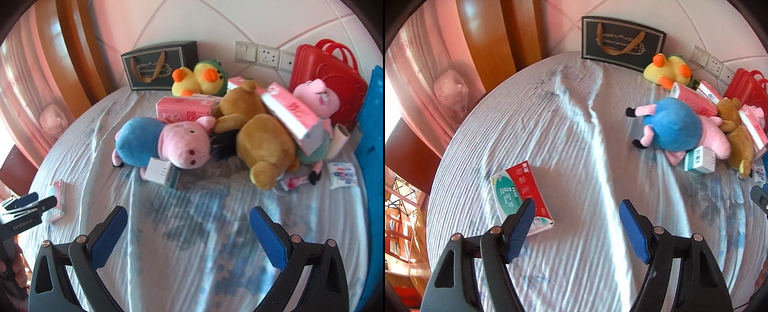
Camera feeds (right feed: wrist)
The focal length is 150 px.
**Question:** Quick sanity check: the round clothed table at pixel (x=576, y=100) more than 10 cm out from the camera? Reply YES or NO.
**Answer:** YES

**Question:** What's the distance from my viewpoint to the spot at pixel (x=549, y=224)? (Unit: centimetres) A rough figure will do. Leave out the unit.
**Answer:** 17

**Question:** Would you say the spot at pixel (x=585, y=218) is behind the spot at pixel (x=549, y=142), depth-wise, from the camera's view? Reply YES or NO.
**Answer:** NO

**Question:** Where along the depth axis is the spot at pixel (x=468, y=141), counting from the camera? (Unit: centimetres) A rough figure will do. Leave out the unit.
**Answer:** 27

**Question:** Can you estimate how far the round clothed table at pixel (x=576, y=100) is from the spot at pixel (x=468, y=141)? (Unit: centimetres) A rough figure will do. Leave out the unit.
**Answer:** 26

